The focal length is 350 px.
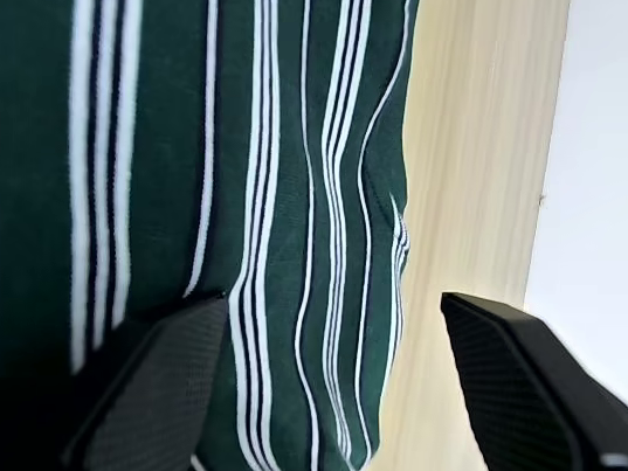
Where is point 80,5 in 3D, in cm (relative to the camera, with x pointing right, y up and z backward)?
(-4.1, 4.0, -6.8)

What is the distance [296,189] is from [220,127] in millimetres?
33

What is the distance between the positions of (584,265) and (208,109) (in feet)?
2.061

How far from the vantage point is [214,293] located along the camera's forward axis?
0.311 feet

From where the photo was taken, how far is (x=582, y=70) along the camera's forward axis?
1.887 feet

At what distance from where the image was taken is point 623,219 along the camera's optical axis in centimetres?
50.6

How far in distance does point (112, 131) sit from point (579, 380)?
97mm

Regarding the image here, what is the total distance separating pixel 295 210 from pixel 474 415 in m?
0.078

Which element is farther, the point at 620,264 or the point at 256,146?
the point at 620,264

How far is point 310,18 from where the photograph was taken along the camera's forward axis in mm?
119

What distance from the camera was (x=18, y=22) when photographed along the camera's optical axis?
6.1cm

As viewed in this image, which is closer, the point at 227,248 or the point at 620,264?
the point at 227,248

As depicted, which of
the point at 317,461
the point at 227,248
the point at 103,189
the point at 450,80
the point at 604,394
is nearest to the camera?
the point at 604,394

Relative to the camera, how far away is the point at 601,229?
20.52 inches

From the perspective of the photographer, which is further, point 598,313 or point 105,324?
point 598,313

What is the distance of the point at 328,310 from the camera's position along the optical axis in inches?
5.43

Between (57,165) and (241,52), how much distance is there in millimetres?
53

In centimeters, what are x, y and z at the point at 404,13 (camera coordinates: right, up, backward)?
(3.9, 9.4, -15.8)

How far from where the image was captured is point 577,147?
56.3 centimetres

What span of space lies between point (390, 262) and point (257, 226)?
0.279 feet

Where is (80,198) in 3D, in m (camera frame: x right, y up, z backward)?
(-0.044, 0.007, -0.071)

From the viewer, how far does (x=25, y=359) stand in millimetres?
65

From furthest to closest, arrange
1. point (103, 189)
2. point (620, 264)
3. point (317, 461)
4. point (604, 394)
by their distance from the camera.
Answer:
point (620, 264), point (317, 461), point (103, 189), point (604, 394)
